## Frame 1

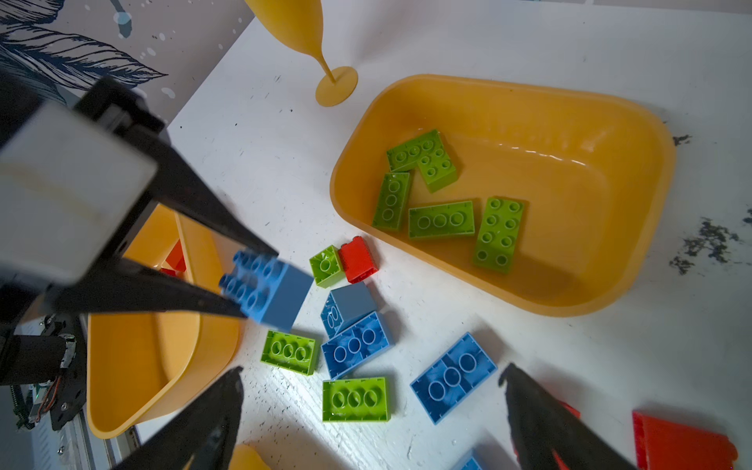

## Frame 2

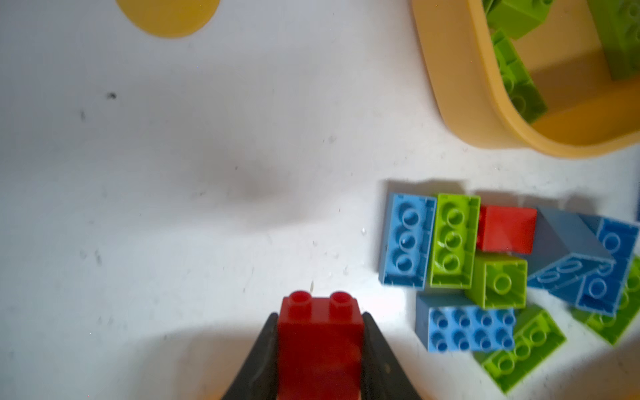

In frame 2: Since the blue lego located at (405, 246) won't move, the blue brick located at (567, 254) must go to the left in the image to meet it.
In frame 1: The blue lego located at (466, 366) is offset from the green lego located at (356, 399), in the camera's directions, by 9.0 cm right, 4.4 cm up and 3.4 cm back.
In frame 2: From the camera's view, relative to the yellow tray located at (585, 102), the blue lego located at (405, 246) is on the left.
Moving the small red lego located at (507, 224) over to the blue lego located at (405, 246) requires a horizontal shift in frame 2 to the left.
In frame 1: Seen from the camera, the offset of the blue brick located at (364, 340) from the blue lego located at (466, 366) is 8.2 cm left, 0.7 cm up and 3.3 cm forward.
